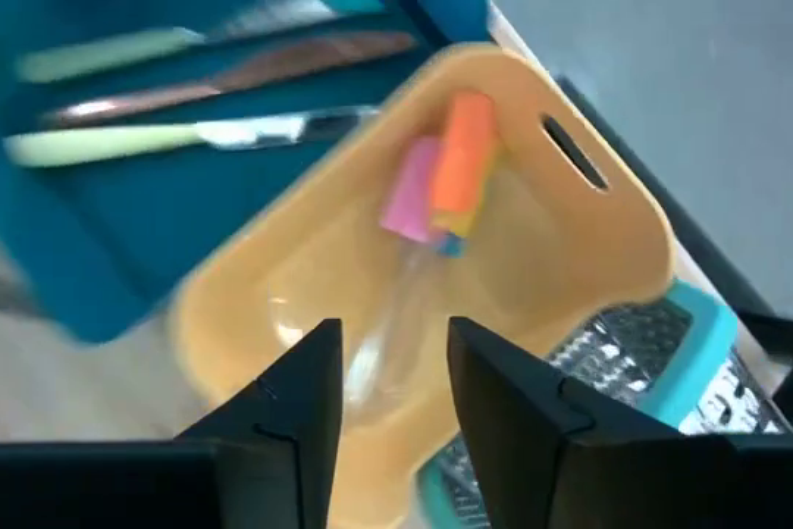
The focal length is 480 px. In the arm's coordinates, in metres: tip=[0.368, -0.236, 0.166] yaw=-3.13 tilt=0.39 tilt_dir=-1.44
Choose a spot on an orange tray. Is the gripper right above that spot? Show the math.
Orange tray: at (598, 221)
Going straight down, the gripper lands at: (392, 300)
Error right in the image ≈ 0.107 m
Error up in the image ≈ 0.043 m
Image right, in the arm's axes = (cos(yaw), sin(yaw)) = (cos(-3.13), sin(-3.13)) = (-1.000, -0.012)
Image up, in the arm's axes = (-sin(yaw), cos(yaw)) = (0.012, -1.000)
Move = error right · image right + error up · image up = 0.107 · (-1.000, -0.012) + 0.043 · (0.012, -1.000) = (-0.106, -0.044) m
Goal = tip + move = (0.368, -0.236) + (-0.106, -0.044) = (0.262, -0.280) m
Length of the move = √((-0.106)² + (-0.044)²) = 0.115 m
Lined up (within 0.02 m)? 0.115 ≥ 0.02, so no
